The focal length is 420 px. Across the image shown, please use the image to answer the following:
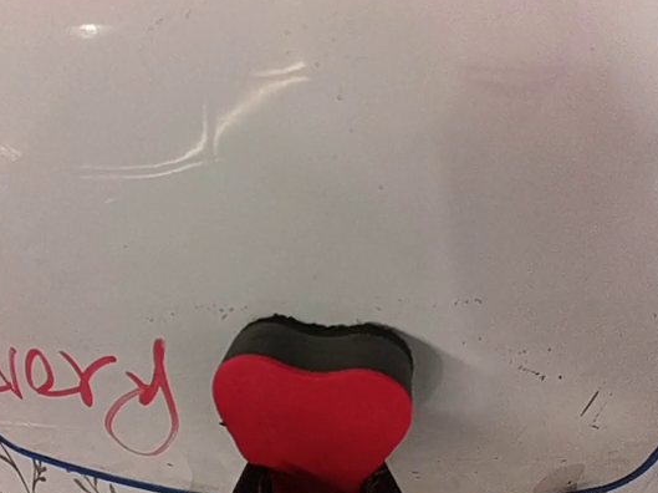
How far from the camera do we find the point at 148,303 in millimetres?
90

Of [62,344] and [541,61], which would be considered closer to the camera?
[541,61]

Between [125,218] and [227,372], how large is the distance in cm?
3.8

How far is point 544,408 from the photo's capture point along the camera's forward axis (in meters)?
0.10

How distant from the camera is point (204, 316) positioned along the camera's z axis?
90 millimetres

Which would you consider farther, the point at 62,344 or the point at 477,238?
the point at 62,344

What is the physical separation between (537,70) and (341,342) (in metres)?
0.06

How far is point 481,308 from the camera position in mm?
83

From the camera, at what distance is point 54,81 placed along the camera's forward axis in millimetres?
67

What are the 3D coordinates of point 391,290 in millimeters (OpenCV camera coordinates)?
(12, 9, 82)

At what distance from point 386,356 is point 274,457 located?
3.1 centimetres

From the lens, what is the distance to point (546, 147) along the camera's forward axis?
0.07 m

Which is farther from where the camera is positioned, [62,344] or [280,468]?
[62,344]

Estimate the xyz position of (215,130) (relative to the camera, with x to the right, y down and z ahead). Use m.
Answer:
(-0.020, -0.020, 0.071)

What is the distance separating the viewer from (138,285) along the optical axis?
0.09 m

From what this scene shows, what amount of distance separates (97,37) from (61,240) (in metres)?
0.05

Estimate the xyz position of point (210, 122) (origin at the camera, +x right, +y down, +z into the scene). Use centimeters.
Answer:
(-2.1, -2.2, 7.0)

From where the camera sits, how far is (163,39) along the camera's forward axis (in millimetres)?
63

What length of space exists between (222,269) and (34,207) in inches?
1.87

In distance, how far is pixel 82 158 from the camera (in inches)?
2.93

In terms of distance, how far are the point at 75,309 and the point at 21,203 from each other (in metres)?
0.03
